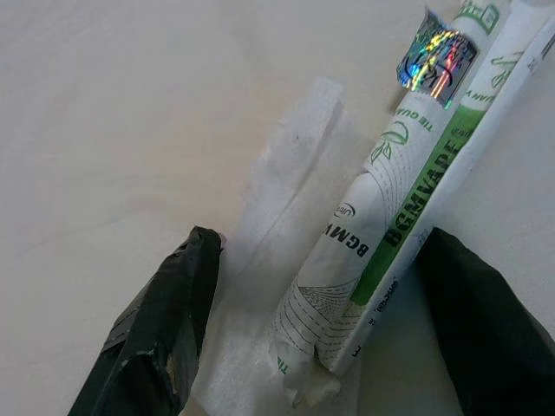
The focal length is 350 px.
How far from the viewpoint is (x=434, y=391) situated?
8.1cm

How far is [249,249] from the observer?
10.2cm

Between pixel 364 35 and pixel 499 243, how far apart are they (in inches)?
3.13

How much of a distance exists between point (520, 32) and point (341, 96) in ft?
0.157

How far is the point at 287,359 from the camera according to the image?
0.083 m

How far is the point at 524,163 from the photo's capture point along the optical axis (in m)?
0.095

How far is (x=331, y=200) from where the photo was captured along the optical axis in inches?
3.88

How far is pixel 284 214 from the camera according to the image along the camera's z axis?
10.1 centimetres

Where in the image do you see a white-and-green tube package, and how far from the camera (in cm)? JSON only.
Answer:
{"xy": [390, 217], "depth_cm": 8.1}

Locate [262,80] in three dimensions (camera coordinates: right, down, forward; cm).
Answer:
(-0.7, -4.5, 12.8)

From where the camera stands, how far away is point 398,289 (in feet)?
0.294

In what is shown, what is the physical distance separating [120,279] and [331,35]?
4.38 inches

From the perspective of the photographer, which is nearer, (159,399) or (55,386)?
(159,399)

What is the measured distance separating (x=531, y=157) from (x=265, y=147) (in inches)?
2.97

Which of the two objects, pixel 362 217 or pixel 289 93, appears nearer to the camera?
pixel 362 217

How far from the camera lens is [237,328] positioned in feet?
0.314

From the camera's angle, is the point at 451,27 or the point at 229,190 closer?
the point at 451,27

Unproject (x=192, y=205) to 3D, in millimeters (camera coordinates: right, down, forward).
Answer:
(-29, 0, 118)
